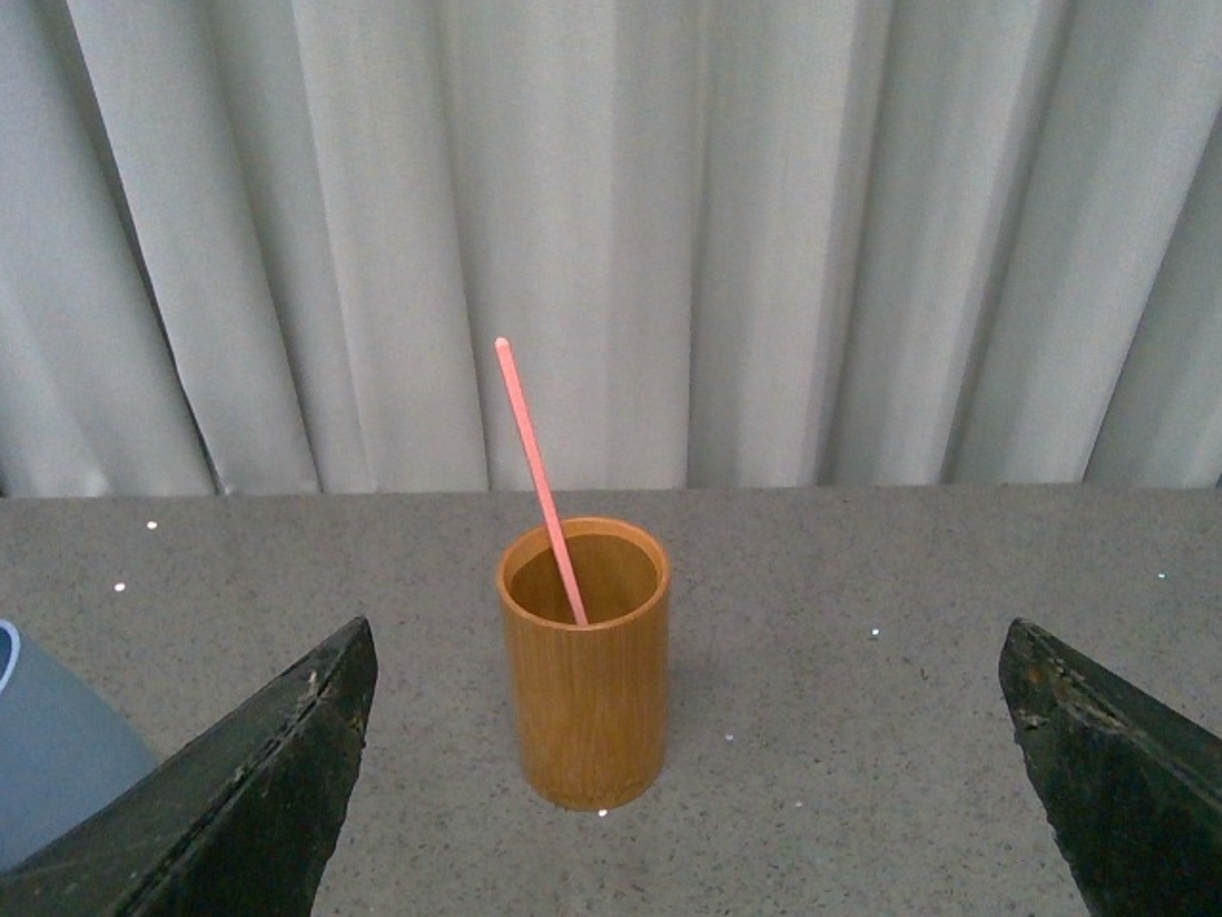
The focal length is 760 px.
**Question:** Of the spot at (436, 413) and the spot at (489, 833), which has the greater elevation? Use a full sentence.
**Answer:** The one that's higher is the spot at (436, 413).

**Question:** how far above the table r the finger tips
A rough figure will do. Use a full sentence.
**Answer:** To bring its tips level with the table, the hand must descend 0.28 metres.

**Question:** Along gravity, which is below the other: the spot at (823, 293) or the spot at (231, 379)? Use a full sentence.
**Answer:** Of the spot at (823, 293) and the spot at (231, 379), the spot at (231, 379) is lower.

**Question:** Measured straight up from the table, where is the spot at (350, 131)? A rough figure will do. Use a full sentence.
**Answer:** Relative to the table, the height of the spot at (350, 131) is 0.28 metres.

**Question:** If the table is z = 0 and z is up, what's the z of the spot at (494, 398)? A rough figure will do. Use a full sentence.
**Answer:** Measured up from the table, the spot at (494, 398) is at 0.08 metres.

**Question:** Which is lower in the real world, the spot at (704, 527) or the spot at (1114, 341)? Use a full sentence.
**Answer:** The one that's lower is the spot at (704, 527).

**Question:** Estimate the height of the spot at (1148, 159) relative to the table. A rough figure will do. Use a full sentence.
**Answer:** Measured up from the table, the spot at (1148, 159) is at 0.26 metres.

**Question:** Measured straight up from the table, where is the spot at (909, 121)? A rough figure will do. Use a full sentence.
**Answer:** Measured up from the table, the spot at (909, 121) is at 0.28 metres.

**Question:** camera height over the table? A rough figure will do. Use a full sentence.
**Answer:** The camera is 0.35 metres above the table.

